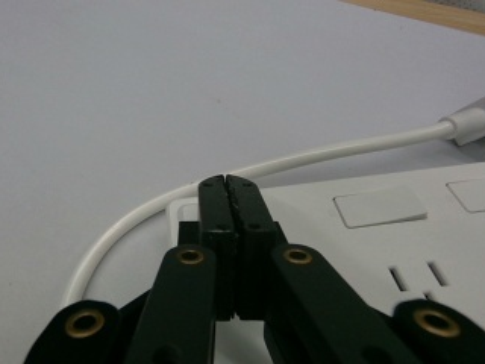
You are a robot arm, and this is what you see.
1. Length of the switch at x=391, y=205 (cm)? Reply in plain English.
My estimate is 2.9 centimeters.
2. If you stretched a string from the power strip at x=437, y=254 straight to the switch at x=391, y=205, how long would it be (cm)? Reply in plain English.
About 2.1 centimeters, straight-line.
